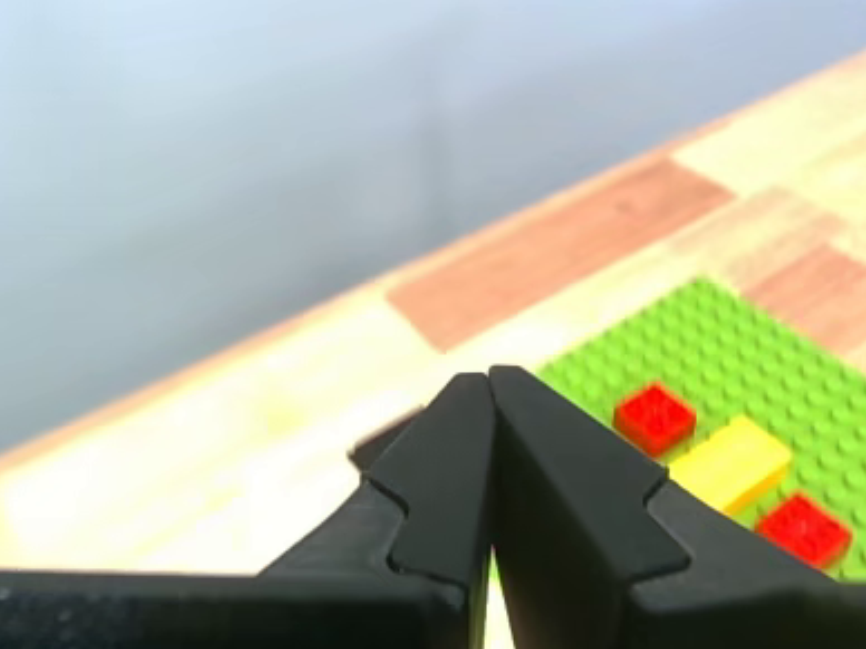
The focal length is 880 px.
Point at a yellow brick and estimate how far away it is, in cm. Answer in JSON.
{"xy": [739, 460], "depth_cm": 44.7}
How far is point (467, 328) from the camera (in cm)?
58.2
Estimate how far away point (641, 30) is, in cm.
140.3
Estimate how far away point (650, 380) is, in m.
0.526
